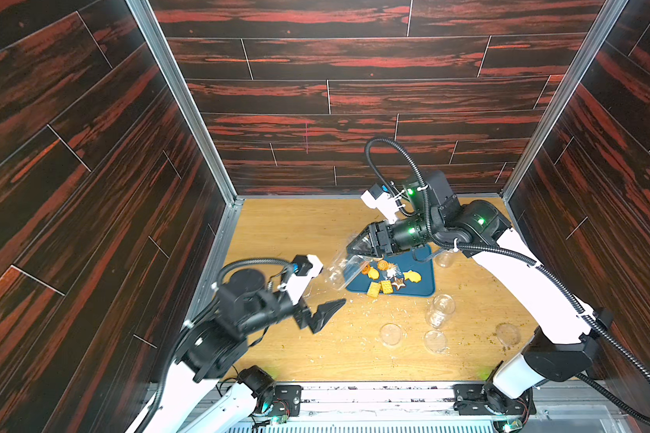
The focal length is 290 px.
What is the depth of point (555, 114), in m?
0.943
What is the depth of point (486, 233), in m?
0.427
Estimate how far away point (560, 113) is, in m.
0.934
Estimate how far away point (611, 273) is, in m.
0.746
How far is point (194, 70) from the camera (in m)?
0.849
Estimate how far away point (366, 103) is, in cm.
91.8
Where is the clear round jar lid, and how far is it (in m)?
(511, 337), 0.856 m
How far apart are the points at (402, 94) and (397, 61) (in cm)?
9.7
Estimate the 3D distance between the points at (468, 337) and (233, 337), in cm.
67.7
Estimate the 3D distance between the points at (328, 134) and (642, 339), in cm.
101.9
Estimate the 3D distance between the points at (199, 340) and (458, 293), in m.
0.764
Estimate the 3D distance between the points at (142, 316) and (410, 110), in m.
0.978
